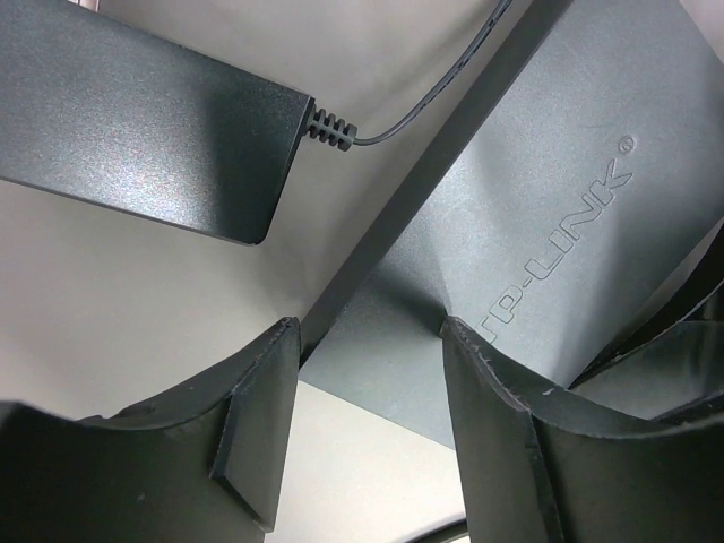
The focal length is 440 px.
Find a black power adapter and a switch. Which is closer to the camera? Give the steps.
Black power adapter: at (147, 125), depth ~ 10.2 cm
Switch: at (543, 226), depth ~ 14.6 cm
Comparison: 10.2 < 14.6
Closer to the camera: black power adapter
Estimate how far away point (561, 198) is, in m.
0.143
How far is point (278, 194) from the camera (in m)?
0.116
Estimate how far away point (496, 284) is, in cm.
15.0
